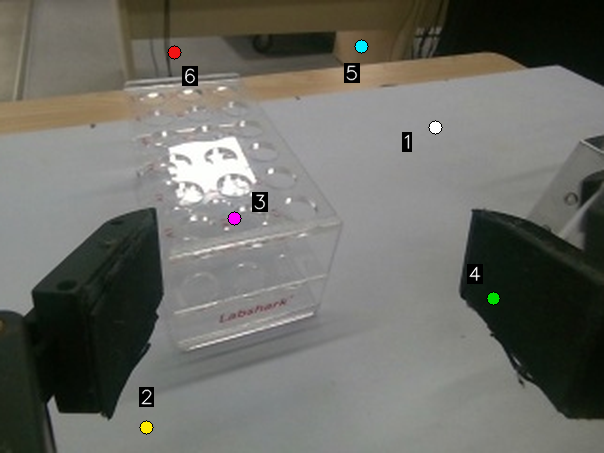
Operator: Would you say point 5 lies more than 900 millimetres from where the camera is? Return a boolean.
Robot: True
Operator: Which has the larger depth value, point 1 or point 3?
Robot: Point 1
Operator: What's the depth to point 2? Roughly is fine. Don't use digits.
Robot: One hundred seventy-six millimetres
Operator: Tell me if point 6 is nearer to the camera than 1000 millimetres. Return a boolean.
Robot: False
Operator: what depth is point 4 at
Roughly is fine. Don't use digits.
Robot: Ninety-three millimetres
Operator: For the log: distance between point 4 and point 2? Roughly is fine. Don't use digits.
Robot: One hundred fifty-seven millimetres
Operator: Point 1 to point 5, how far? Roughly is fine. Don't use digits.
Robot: One thousand eight hundred sixteen millimetres
